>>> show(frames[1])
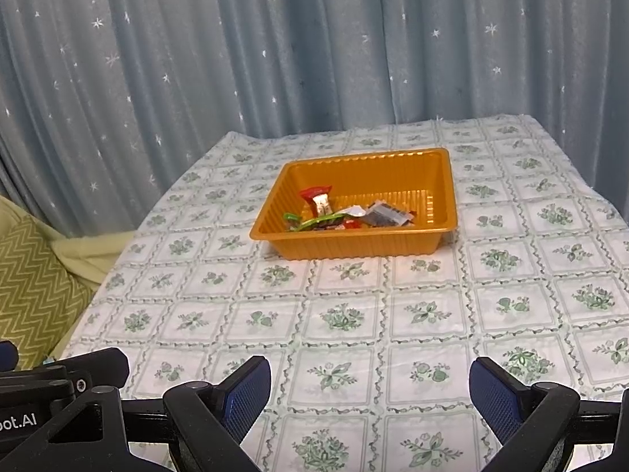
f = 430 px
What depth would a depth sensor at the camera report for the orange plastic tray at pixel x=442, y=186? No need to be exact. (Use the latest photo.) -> about 0.61 m
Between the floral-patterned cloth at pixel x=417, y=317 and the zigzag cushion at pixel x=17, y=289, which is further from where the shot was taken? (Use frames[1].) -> the zigzag cushion
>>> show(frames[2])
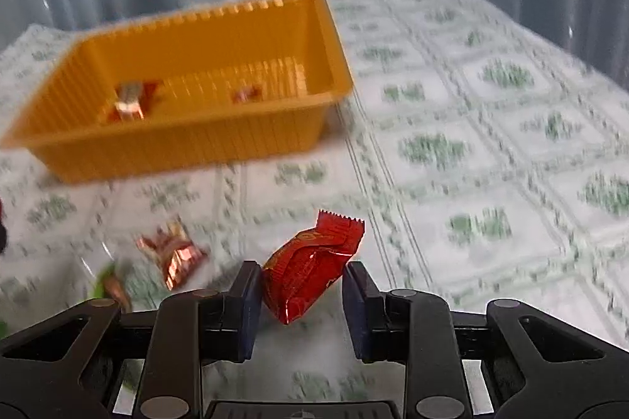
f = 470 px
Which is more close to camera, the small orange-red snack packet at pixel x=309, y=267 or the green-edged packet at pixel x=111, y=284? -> the small orange-red snack packet
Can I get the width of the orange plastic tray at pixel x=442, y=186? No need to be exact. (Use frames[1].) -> about 0.28 m
